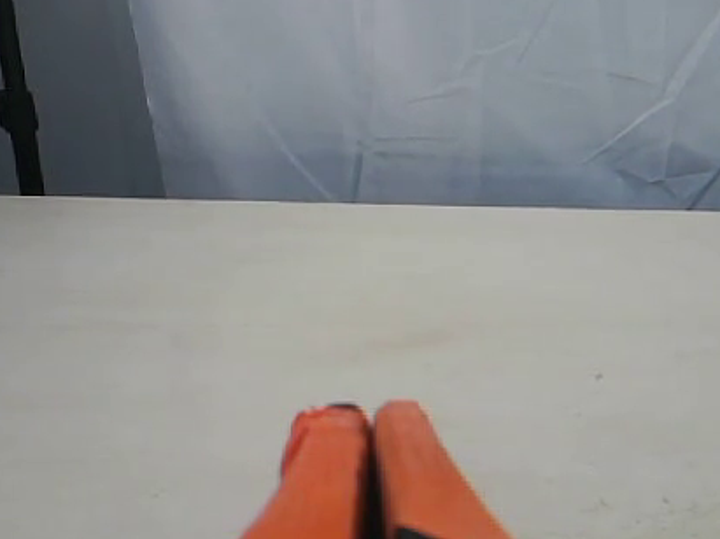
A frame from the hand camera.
**Which is nearer in depth, the surface at x=235, y=382 or the surface at x=671, y=98?**
The surface at x=235, y=382 is nearer the lens.

**distance from camera to the surface at x=354, y=72?**
The surface at x=354, y=72 sits about 72.9cm away.

**What depth does the camera see the surface at x=416, y=459 at?**
9.8cm from the camera.

